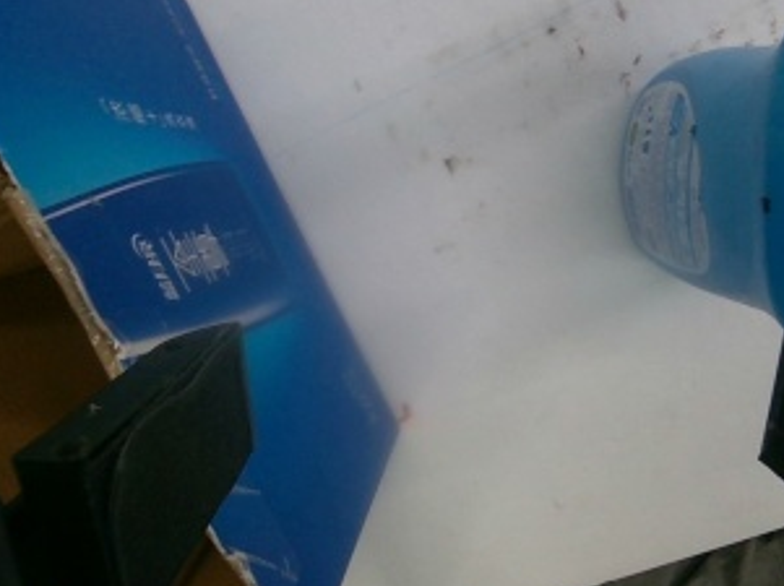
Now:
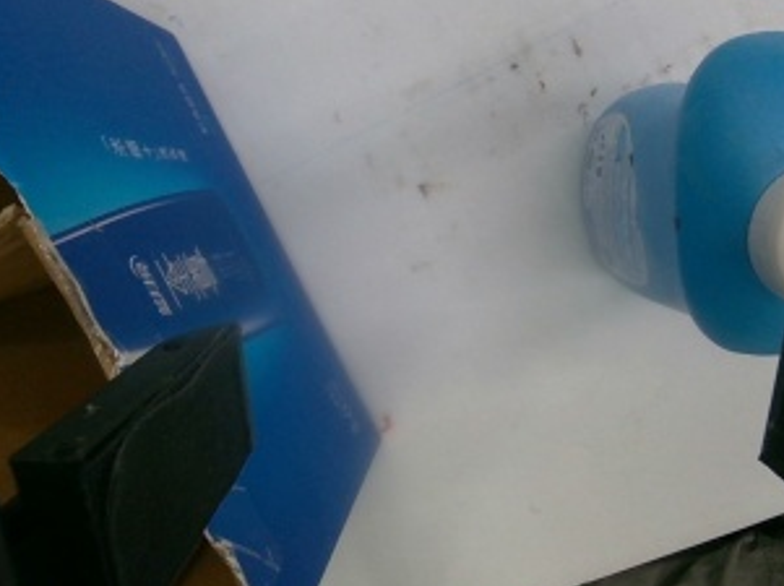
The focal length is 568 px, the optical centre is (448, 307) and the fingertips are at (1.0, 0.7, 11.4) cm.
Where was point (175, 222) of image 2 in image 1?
[183, 196]
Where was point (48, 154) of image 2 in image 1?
[38, 117]
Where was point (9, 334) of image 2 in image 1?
[5, 315]
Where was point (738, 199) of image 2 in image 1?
out of view
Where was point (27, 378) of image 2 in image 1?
[25, 363]
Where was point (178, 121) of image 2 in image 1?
[185, 85]
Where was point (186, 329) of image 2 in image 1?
[190, 324]
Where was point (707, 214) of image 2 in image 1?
out of view
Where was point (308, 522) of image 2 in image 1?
[324, 519]
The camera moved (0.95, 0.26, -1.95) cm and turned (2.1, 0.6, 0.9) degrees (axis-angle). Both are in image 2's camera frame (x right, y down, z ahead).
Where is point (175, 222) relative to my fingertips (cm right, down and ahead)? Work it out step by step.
In image 1: (183, 196)
Lens distortion: small
Corrected for the turn = (183, 196) rotated by (-2.1, -0.6, -0.9) degrees = (176, 221)
Shift in x = 176 - 175 = 1 px, too small to triangulate
Estimated depth ≈ 21.3 cm
Right of the camera = (x - centre x) · depth / focal length = (175 - 448) · 21.3 / 568 = -10.2 cm
Down from the camera = (y - centre y) · depth / focal length = (222 - 307) · 21.3 / 568 = -3.2 cm
Offset = (right, down, depth) - fingertips = (-10.2, -3.2, 21.3) - (1.0, 0.7, 11.4) = (-11.2, -3.9, 9.9) cm
If I closed now, would that point be between the fingertips? no
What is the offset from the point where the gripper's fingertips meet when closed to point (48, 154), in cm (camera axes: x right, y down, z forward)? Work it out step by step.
In image 1: (38, 117)
Lens distortion: small
Corrected for the turn = (38, 117) rotated by (-2.1, -0.6, -0.9) degrees = (31, 145)
Shift in x = 31 - 48 = -17 px
Pixels from centre = 31 - 448 = -417 px
Depth = (focal length · move right - pixels from centre · move ahead) / shift = (568 · 0.95 - (-417) · (-1.95)) / (-17) = (539.6 - 813.15) / (-17) = -273.55 / (-17) = 16.1 cm
Right of the camera ≈ -11.5 cm
Down from the camera ≈ -4.4 cm
Offset = (right, down, depth) - fingertips = (-11.5, -4.4, 16.1) - (1.0, 0.7, 11.4) = (-12.5, -5.1, 4.7) cm
If I closed now, would that point be between the fingertips? no
